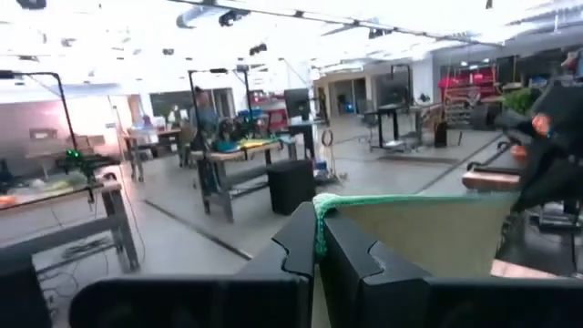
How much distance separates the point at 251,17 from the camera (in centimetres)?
438.9

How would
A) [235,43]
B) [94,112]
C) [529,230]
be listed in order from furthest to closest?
1. [235,43]
2. [94,112]
3. [529,230]

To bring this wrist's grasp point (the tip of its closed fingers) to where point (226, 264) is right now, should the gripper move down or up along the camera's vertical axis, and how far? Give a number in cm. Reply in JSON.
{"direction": "down", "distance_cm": 83.7}

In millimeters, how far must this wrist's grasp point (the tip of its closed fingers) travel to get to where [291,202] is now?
3319

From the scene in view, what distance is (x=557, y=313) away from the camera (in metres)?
0.036

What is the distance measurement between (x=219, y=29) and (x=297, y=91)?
5.505 feet

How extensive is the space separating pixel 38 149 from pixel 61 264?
1.342 meters

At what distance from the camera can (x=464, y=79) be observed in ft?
16.085

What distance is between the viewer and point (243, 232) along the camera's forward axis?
3165mm

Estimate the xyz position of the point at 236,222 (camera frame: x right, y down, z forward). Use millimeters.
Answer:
(-670, 655, 3451)

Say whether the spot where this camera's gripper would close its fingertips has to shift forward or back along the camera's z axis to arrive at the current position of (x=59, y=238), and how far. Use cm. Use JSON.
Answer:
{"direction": "forward", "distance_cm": 113.8}

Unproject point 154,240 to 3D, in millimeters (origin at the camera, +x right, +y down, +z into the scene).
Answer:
(-1516, 798, 3194)

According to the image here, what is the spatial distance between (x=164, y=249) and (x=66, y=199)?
1.940 metres

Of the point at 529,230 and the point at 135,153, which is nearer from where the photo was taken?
the point at 529,230

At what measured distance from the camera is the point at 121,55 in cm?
421.4

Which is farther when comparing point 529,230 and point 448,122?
point 448,122

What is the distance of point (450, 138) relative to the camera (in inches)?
213.37

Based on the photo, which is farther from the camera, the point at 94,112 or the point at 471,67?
the point at 471,67

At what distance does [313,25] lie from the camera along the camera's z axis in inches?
186.19

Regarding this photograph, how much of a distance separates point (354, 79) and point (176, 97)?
9.600ft

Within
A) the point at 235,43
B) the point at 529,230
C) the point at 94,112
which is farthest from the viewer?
the point at 235,43

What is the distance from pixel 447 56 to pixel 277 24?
2913mm

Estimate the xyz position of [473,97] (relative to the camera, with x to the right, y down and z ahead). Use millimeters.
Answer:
(2971, -1138, 4843)

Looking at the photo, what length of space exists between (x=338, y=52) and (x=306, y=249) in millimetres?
5230

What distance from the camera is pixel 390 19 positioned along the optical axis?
4.563m

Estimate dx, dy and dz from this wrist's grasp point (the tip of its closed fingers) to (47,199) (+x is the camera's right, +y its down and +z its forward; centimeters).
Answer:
(-99.3, 11.0, 105.6)

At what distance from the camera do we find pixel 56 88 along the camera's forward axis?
9.637ft
